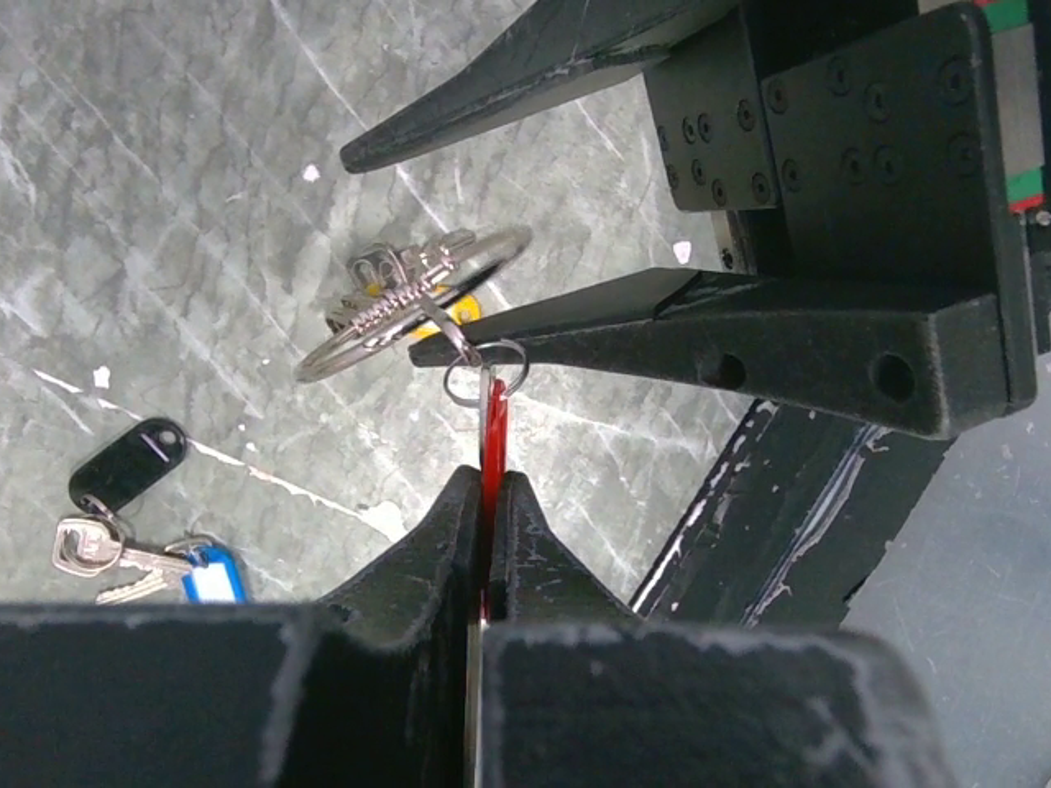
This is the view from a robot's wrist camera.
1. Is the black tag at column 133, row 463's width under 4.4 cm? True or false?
true
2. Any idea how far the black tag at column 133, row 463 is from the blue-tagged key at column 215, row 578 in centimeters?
Around 5.7 cm, point to point.
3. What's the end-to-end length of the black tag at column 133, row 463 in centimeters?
4.9 cm, roughly.
